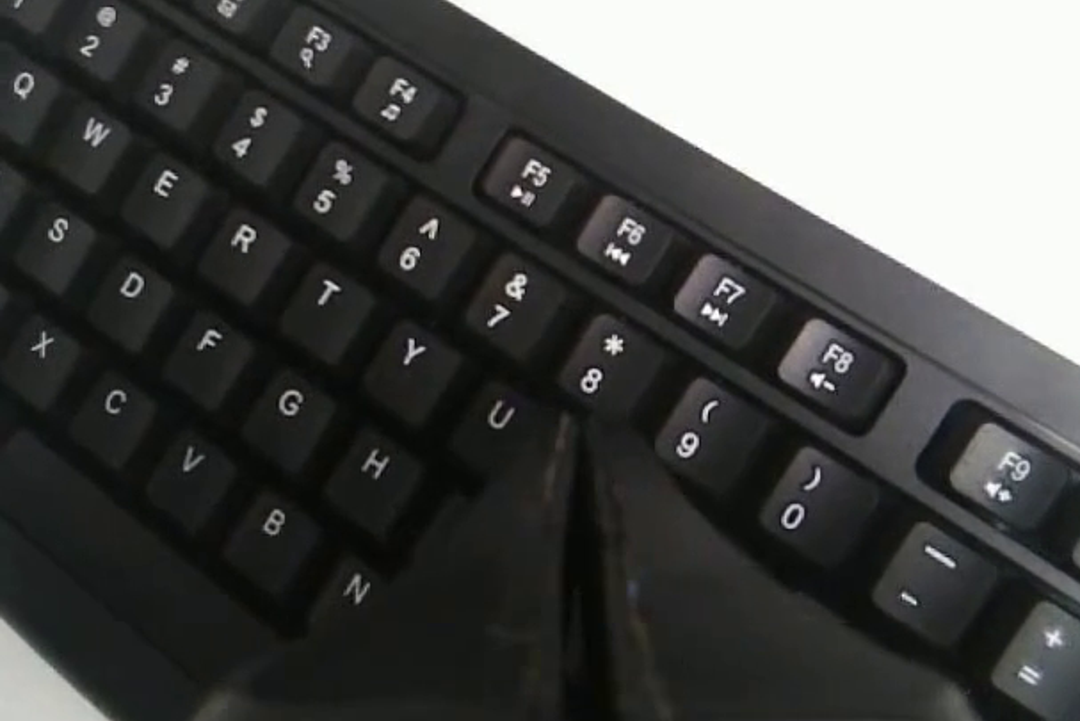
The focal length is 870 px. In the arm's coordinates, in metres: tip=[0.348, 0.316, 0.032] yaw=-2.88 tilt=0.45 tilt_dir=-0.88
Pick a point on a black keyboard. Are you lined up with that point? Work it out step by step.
Black keyboard: pixel (322, 230)
Spot straight below the gripper: (601, 491)
Gap right in the picture ≈ -0.052 m
Gap up in the picture ≈ 0.042 m
Picture right, in the arm's axes = (cos(yaw), sin(yaw)) = (cos(-2.88), sin(-2.88)) = (-0.966, -0.259)
Picture up, in the arm's axes = (-sin(yaw), cos(yaw)) = (0.259, -0.966)
Move = gap right × picture right + gap up × picture up = -0.052 × (-0.966, -0.259) + 0.042 × (0.259, -0.966) = (0.061, -0.027) m
New position = tip + move = (0.348, 0.316) + (0.061, -0.027) = (0.409, 0.289) m
Length of the move = √(0.061² + (-0.027)²) = 0.067 m
Lined up (within 0.02 m)? 0.067 ≥ 0.02, so no
